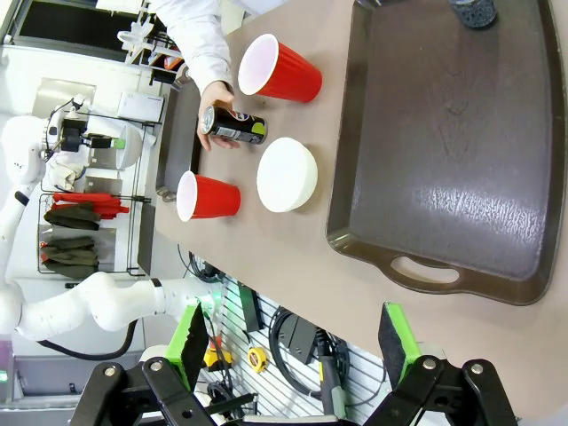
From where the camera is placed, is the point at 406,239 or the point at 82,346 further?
the point at 82,346

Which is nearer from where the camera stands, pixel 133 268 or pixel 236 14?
pixel 236 14

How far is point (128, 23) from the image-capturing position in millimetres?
3093

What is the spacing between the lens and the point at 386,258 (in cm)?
36.9

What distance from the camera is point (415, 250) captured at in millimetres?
353

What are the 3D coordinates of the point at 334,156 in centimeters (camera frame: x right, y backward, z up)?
(6.6, -45.7, 9.1)

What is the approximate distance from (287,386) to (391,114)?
660 mm

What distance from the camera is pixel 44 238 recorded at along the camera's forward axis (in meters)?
3.175

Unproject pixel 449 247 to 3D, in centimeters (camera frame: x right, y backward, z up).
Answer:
(17.5, -32.1, -3.0)

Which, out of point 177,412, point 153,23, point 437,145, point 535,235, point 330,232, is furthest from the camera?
point 153,23

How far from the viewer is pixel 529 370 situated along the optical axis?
0.236 metres

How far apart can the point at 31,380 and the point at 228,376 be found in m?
4.433

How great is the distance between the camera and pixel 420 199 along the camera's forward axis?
0.351 m

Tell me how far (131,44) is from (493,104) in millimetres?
3018

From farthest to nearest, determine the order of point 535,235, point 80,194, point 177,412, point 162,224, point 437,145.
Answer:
point 80,194 > point 162,224 > point 437,145 > point 535,235 > point 177,412

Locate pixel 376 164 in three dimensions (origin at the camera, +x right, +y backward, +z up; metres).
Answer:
(0.113, -0.398, 0.071)

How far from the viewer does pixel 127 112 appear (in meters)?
3.481

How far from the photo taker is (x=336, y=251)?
447mm

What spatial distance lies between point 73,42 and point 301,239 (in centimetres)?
402.4

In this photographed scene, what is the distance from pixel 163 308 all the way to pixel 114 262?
366.8 cm

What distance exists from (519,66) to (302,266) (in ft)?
1.342

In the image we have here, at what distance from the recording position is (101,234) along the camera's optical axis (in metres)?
3.785

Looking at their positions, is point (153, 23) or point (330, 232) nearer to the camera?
point (330, 232)
